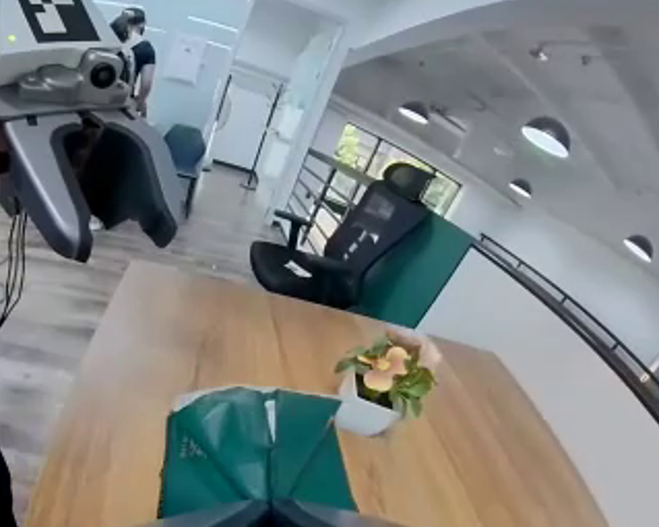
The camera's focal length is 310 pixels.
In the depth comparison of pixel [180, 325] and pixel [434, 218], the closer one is pixel [180, 325].
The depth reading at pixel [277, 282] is 1.47m.
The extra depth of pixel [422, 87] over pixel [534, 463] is 4.80m.
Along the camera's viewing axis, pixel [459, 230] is 1.30m out.
